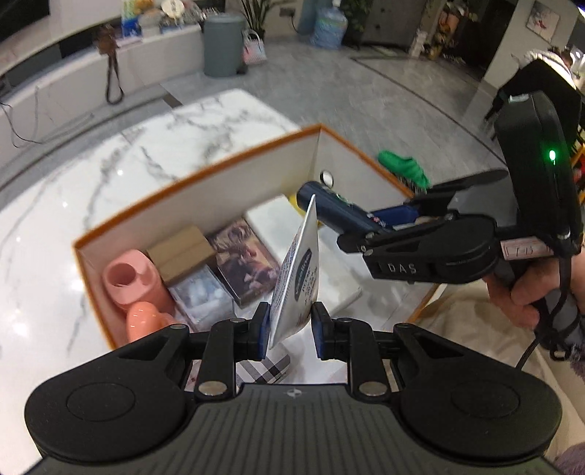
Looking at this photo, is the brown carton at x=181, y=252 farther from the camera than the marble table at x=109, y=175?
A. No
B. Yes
A
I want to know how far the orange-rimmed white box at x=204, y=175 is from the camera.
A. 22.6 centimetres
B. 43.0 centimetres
A
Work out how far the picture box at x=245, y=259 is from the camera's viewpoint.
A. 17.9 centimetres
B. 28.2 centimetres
B
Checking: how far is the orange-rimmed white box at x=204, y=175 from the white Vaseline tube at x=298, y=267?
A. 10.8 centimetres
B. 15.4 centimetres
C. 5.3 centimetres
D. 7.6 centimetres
B
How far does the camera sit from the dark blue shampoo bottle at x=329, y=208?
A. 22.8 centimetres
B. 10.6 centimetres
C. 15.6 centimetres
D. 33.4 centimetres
A
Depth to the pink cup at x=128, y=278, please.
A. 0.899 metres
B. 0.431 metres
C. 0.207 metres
C
